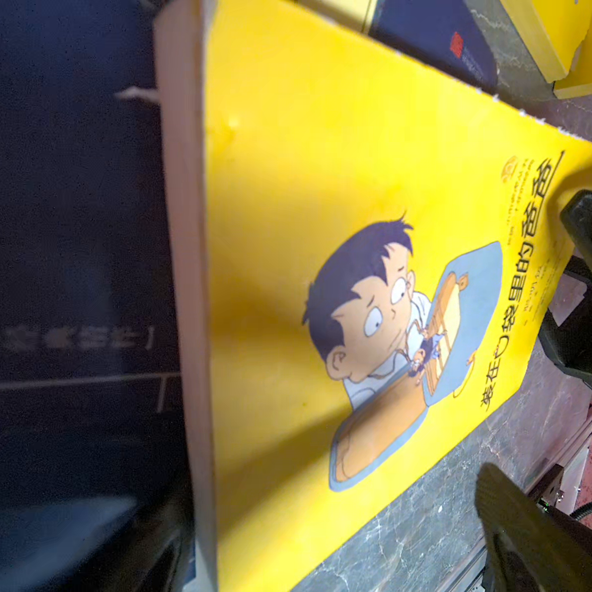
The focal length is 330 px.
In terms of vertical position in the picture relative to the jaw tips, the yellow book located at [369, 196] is further up.
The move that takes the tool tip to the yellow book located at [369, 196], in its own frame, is 9 mm to the right, 71 mm up and 24 mm forward.
